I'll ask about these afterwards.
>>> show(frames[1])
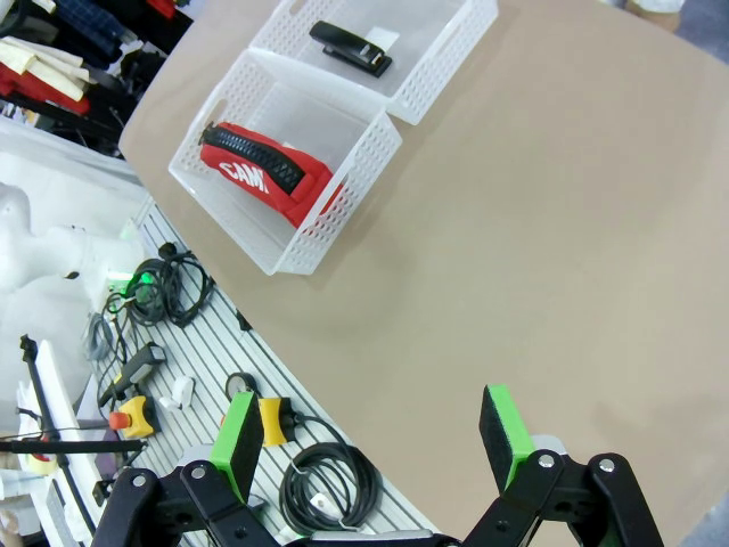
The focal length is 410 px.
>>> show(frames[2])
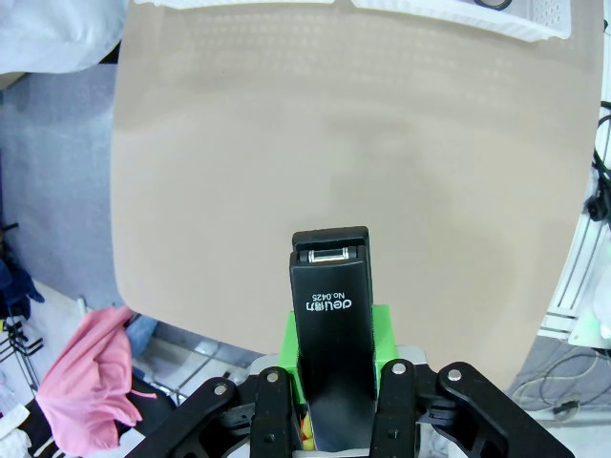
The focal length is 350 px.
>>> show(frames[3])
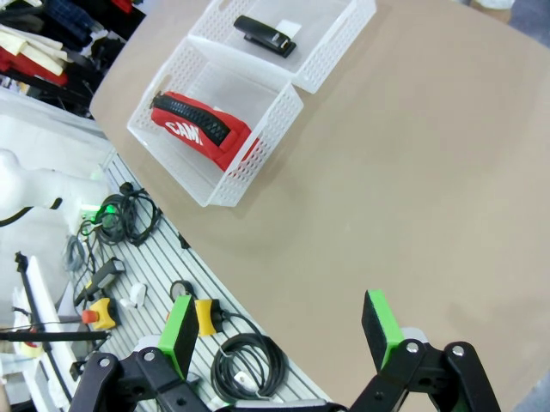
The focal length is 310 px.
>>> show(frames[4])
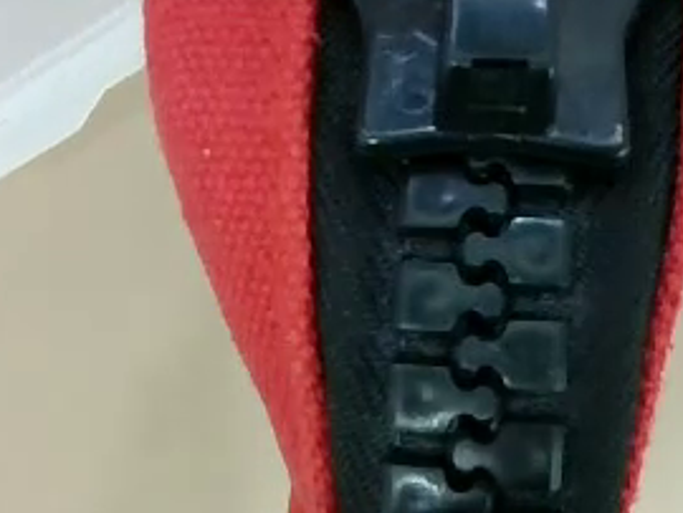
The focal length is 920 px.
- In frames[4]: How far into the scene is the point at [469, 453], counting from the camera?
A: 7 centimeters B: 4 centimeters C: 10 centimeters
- A
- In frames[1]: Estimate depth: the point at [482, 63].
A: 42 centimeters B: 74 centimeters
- A
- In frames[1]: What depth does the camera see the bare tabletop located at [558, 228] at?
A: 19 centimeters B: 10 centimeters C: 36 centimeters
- C
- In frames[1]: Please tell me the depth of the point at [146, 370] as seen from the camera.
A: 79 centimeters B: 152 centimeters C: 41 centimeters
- A
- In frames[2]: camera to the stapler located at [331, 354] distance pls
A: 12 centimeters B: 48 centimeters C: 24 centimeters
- A
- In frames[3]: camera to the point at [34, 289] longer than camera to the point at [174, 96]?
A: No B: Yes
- B
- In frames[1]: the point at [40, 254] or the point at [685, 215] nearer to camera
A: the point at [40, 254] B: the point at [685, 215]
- B
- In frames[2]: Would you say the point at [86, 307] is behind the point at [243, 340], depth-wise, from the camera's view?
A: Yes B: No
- A
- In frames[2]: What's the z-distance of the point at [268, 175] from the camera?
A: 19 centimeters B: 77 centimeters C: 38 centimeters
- C
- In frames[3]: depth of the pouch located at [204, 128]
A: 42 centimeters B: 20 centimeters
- A
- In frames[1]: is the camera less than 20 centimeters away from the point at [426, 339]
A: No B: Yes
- A
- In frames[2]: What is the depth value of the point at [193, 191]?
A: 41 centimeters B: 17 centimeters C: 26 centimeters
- A
